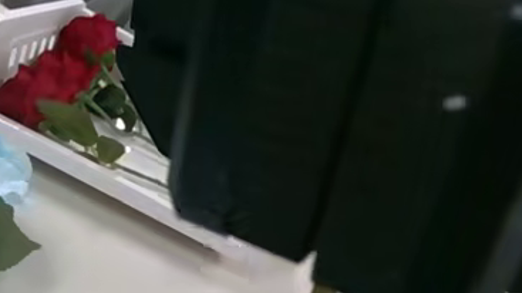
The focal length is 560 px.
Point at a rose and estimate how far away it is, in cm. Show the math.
Location: (83, 36)
Endpoints: (57, 42), (115, 33)
Apparent size = √((115 - 57)² + (42 - 33)²) = 59 px
Real size ≈ 7.4 cm
Distance = focal length × real size / apparent size = 560 × 7.4 / 59 = 70.2 cm
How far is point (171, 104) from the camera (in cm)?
10.8
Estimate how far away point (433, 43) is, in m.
0.055
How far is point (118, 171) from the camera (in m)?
0.654
